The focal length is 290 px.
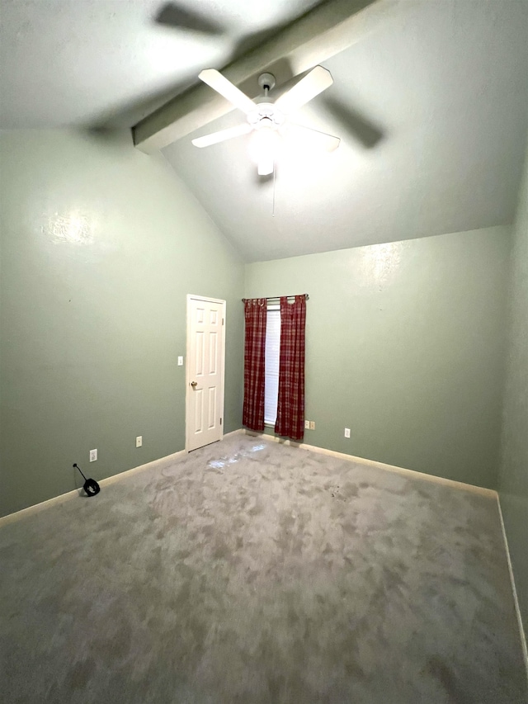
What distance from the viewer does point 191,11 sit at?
1531mm

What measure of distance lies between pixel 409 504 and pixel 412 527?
1.16 feet

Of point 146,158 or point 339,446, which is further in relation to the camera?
point 339,446

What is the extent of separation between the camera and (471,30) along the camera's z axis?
166 cm

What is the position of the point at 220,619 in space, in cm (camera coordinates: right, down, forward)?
(-22, 138, 151)

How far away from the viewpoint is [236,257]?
4.28 metres

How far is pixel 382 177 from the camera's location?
2.68 meters

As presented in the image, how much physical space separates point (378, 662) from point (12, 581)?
2041mm

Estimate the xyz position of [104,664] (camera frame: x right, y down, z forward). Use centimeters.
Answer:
(-70, 138, 128)

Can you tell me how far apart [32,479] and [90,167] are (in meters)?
2.71

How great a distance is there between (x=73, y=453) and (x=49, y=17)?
9.35ft

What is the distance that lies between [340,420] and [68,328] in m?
3.09

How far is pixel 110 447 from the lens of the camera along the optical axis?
287cm

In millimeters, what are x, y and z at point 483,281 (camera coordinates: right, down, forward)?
(2128, -681, 2828)

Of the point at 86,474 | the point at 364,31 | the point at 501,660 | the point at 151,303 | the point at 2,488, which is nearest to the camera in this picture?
the point at 501,660

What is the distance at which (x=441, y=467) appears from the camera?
9.92 feet

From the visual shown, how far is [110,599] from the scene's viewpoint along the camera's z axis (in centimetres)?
161

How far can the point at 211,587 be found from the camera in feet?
5.59

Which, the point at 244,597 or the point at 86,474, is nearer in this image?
the point at 244,597

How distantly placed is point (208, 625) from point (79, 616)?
672mm

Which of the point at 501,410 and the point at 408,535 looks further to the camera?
the point at 501,410

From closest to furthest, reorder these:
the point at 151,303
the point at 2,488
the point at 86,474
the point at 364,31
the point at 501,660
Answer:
the point at 501,660 < the point at 364,31 < the point at 2,488 < the point at 86,474 < the point at 151,303

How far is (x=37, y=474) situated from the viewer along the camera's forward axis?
238 cm
